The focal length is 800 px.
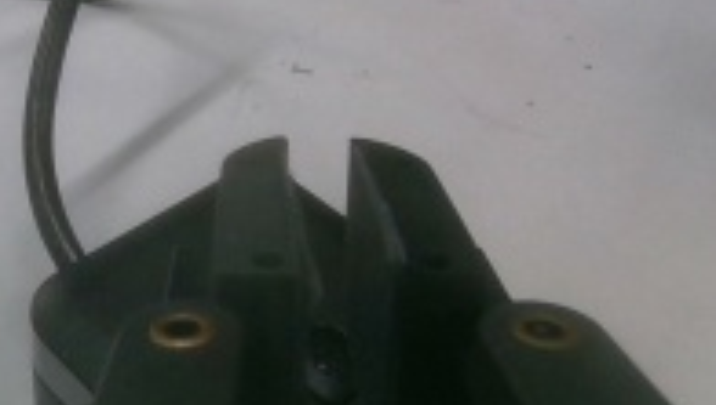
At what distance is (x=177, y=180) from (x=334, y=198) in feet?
0.156

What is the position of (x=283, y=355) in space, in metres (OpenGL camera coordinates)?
(-0.008, -0.015, -0.080)

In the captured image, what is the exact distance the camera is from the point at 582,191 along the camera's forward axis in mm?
273

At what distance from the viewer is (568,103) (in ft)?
1.026

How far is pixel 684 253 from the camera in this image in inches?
10.34

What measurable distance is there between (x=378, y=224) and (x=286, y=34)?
0.740 feet

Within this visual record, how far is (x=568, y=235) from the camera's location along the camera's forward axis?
0.835ft

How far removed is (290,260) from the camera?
3.20 inches

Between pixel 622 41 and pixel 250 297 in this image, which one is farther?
pixel 622 41

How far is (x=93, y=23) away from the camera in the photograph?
0.280 meters

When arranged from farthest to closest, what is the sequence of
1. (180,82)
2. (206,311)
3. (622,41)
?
(622,41), (180,82), (206,311)

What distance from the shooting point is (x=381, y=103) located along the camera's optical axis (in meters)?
0.284

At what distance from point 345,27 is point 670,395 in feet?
0.579

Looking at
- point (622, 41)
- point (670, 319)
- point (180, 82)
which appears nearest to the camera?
point (670, 319)

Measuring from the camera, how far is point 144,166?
23.1 cm

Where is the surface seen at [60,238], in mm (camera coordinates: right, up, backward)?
(-66, -8, -170)

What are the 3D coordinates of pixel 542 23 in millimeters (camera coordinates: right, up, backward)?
(79, 79, -358)

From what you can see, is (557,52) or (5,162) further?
(557,52)

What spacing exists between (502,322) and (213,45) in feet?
0.762

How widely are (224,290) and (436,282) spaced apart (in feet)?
0.069

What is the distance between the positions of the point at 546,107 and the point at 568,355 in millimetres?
247

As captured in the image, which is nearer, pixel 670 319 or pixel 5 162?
pixel 5 162

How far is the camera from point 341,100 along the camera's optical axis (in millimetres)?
280
